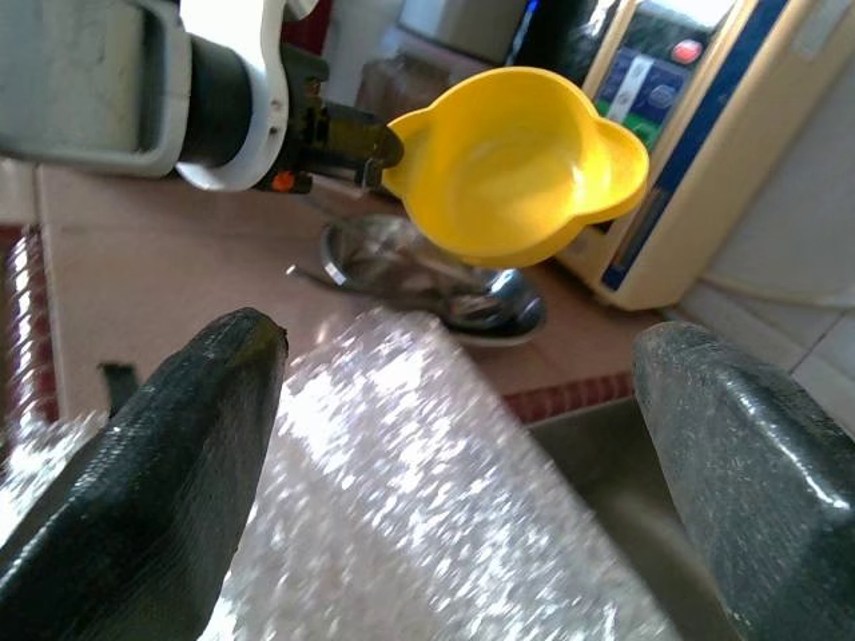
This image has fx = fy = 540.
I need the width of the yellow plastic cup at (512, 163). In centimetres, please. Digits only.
11.1
